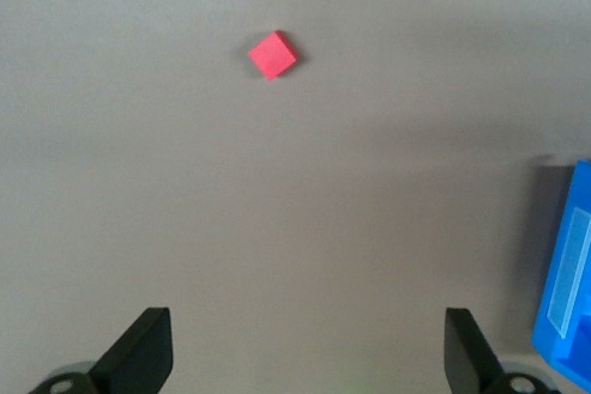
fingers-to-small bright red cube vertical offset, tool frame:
141 millimeters up.
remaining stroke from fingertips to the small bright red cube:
300 millimeters.
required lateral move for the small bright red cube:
Left.
